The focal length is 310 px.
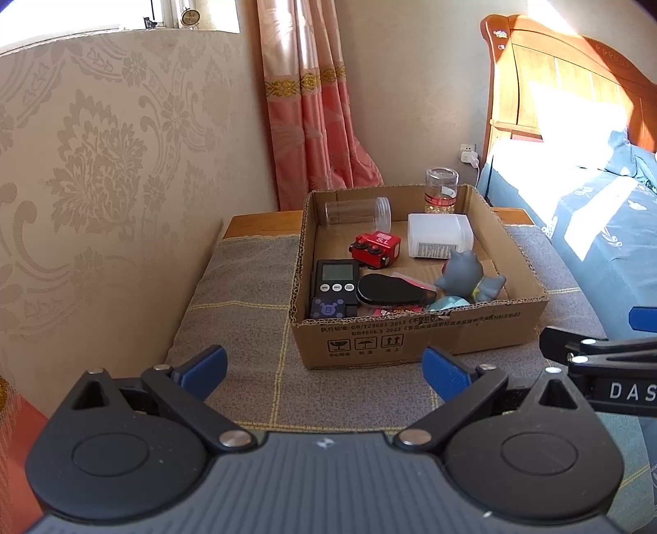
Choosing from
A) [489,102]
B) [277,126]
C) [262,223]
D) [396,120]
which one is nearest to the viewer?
[262,223]

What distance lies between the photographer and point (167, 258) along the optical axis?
0.36 m

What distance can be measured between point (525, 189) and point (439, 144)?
22.12 inches

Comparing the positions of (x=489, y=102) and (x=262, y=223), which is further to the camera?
(x=489, y=102)

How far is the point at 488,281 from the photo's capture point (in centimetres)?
29.1

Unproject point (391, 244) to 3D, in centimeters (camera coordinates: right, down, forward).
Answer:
(8.2, -3.9, 37.2)

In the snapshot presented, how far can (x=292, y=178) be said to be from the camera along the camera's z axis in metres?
0.92

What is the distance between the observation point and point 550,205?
0.78 metres

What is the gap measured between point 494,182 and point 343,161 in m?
0.69

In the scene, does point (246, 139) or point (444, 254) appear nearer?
point (444, 254)

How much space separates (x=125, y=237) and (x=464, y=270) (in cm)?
36.0

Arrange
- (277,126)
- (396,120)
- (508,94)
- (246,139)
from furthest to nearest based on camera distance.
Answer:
(396,120)
(508,94)
(277,126)
(246,139)

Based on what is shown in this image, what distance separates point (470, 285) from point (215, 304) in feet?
1.00

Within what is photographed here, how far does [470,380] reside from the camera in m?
0.10

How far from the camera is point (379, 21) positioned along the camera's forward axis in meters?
0.97

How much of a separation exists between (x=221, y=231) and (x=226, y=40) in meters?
0.42

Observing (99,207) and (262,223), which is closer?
(99,207)

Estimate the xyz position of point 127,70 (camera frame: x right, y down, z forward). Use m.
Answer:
(-0.217, -0.227, 0.227)

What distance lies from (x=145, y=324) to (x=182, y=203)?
0.598 ft

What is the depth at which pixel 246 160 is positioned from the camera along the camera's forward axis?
2.213ft

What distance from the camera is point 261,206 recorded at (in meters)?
0.81

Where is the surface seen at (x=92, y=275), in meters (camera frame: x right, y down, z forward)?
(-0.211, -0.001, 0.219)

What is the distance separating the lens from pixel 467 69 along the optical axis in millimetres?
1072
